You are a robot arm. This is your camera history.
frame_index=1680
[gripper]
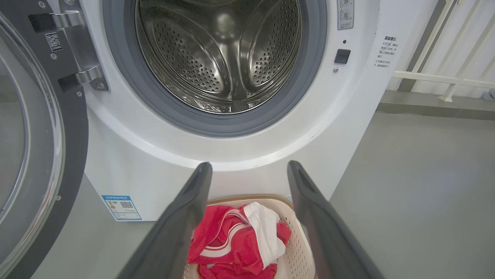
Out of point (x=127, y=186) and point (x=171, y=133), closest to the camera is point (x=171, y=133).
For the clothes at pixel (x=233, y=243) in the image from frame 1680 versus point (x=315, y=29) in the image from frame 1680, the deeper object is the clothes at pixel (x=233, y=243) in the image from frame 1680.
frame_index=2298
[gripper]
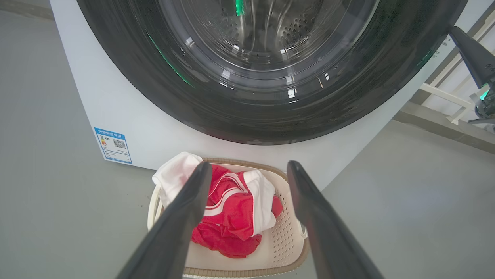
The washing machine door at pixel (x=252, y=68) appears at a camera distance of 328 mm.
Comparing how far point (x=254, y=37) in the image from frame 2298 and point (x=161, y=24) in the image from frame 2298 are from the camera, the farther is point (x=254, y=37) in the image from frame 2298.
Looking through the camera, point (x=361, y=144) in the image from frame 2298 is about 400 mm away.
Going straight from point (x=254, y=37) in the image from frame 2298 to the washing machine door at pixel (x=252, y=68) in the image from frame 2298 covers 48 mm.
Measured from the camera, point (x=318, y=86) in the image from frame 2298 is 307 mm away.
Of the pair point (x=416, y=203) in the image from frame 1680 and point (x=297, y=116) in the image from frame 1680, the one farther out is point (x=416, y=203) in the image from frame 1680.
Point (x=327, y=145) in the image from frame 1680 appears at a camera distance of 397 mm.
